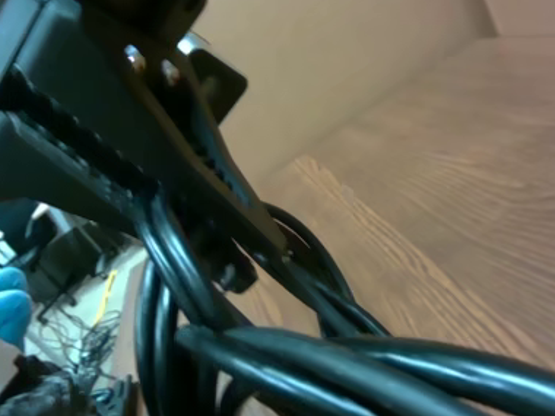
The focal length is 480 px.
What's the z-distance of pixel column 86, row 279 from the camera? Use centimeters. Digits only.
344.0
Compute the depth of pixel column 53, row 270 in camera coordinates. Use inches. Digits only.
131.3
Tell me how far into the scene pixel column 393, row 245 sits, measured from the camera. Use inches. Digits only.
21.3
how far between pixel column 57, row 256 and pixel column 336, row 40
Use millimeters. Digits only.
3060
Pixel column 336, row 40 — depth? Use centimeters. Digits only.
90.1
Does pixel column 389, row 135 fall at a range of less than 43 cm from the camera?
No.
